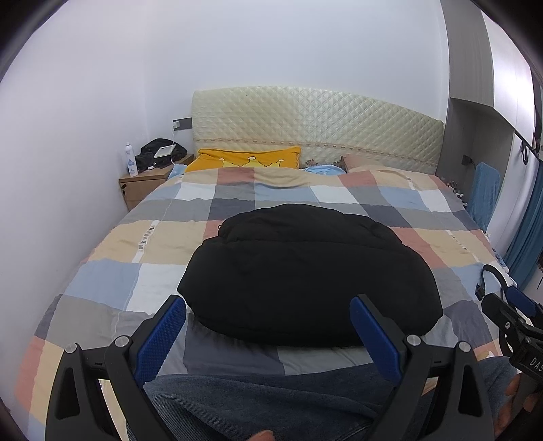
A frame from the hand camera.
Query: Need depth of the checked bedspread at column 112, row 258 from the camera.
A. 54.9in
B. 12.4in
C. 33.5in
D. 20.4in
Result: D
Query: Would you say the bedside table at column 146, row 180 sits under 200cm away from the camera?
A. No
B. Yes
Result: B
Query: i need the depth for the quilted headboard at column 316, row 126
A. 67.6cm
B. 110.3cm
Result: B
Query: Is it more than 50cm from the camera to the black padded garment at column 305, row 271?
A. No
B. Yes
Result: A
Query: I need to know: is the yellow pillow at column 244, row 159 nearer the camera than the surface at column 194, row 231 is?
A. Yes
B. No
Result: B
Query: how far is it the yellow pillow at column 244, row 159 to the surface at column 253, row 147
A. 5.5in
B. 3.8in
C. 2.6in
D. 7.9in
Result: D
